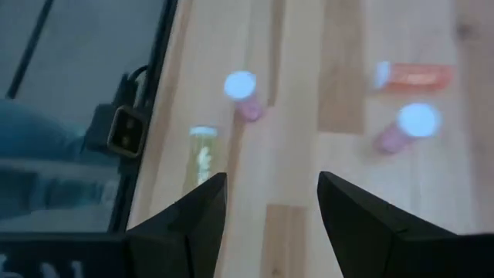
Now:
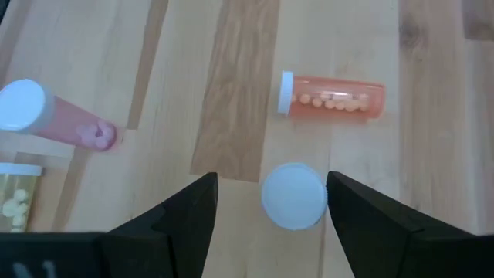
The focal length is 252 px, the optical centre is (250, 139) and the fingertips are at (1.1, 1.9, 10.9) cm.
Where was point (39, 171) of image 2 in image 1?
[217, 134]
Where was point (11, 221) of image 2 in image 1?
[201, 166]
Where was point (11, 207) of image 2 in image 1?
[202, 157]
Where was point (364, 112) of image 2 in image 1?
[434, 86]
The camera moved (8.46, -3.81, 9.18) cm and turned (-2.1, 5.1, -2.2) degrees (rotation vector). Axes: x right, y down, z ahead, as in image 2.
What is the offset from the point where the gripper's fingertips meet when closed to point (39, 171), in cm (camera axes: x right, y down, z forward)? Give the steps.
Same point in image 1: (217, 134)
Lens distortion: small
Corrected for the turn = (217, 134) rotated by (2.1, -5.1, 2.2) degrees = (194, 123)
Parallax in x = 194 - 39 = 155 px
Pixels from centre = 194 - 250 = -56 px
Depth = (focal length · move right - pixels from centre · move ahead) / parallax = (252 · 8.46 - (-56) · 9.18) / 155 = (2131.92 - (-514.08)) / 155 = 2646 / 155 = 17.1 cm
Right of the camera ≈ -14.6 cm
Down from the camera ≈ 2.2 cm
From the fingertips = (right, down, depth) - fingertips = (-14.6, 2.2, 17.1) - (1.1, 1.9, 10.9) = (-15.7, 0.3, 6.2) cm
Between the fingers? no
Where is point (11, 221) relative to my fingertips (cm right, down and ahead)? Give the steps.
Same point in image 1: (201, 166)
Lens distortion: small
Corrected for the turn = (201, 166) rotated by (2.1, -5.1, 2.2) degrees = (177, 155)
Parallax in x = 177 - 11 = 166 px
Pixels from centre = 177 - 250 = -73 px
Depth = (focal length · move right - pixels from centre · move ahead) / parallax = (252 · 8.46 - (-73) · 9.18) / 166 = (2131.92 - (-670.14)) / 166 = 2802.06 / 166 = 16.9 cm
Right of the camera ≈ -16.2 cm
Down from the camera ≈ 5.6 cm
From the fingertips = (right, down, depth) - fingertips = (-16.2, 5.6, 16.9) - (1.1, 1.9, 10.9) = (-17.3, 3.7, 6.0) cm
Between the fingers? no
